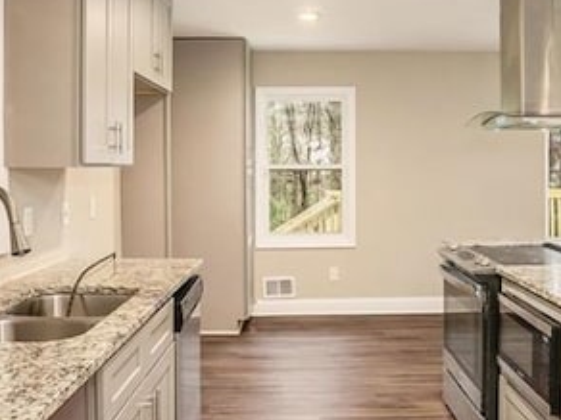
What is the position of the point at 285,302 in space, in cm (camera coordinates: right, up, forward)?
(6, -87, 621)

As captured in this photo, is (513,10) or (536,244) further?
(536,244)

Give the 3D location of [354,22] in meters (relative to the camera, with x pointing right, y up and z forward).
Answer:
(0.57, 1.44, 4.80)

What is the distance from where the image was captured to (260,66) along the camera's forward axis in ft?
20.0

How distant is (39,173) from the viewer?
298 centimetres

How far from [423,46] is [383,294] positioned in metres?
2.37

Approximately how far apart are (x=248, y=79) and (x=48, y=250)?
3148 millimetres

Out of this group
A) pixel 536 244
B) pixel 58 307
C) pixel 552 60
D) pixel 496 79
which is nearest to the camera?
pixel 58 307

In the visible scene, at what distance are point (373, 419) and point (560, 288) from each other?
1.55m

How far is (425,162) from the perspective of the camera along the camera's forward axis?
6084 millimetres

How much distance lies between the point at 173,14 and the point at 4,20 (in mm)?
2202

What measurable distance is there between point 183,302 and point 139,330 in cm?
60

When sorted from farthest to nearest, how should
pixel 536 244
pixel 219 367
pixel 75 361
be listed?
1. pixel 219 367
2. pixel 536 244
3. pixel 75 361

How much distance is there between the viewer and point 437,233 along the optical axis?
20.1 feet

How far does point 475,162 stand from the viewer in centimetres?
605

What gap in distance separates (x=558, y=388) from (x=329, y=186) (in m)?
4.04

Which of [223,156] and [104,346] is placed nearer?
[104,346]

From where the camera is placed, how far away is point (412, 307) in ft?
20.2

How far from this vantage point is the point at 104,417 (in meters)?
1.77

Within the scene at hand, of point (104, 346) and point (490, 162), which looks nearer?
point (104, 346)

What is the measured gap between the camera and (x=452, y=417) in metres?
3.56

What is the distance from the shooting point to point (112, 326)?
1.92 m

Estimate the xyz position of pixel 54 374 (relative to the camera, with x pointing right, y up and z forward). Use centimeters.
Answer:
(-49, -36, 148)
